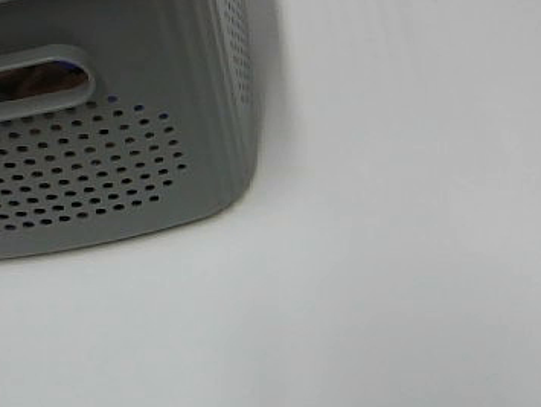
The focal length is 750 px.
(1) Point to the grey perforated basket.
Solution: (64,141)
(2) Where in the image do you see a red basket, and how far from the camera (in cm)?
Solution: can't see any red basket
